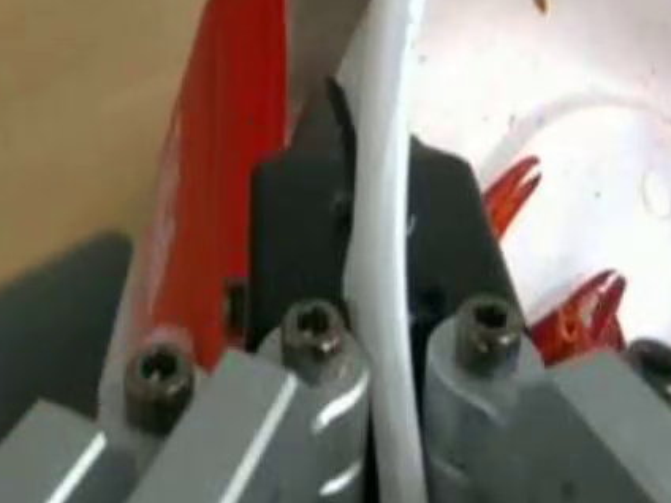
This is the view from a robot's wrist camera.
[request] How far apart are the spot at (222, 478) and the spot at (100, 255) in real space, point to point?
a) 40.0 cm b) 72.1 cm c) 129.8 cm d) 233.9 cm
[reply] a
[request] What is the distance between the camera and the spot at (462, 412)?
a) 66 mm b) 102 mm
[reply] b
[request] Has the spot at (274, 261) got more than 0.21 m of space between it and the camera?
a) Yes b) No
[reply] b
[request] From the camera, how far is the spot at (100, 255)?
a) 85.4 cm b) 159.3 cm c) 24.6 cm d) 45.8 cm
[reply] d
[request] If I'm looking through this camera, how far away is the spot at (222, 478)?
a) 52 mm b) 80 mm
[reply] b
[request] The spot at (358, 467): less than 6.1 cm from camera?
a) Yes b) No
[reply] b
